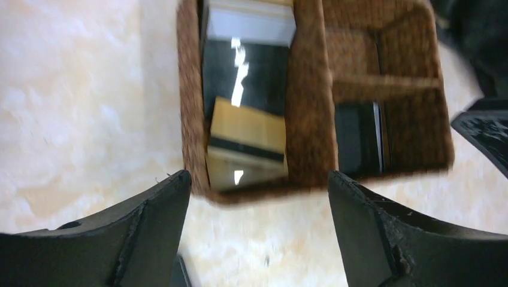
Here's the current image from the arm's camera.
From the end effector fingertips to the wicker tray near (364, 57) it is 27.0 cm.
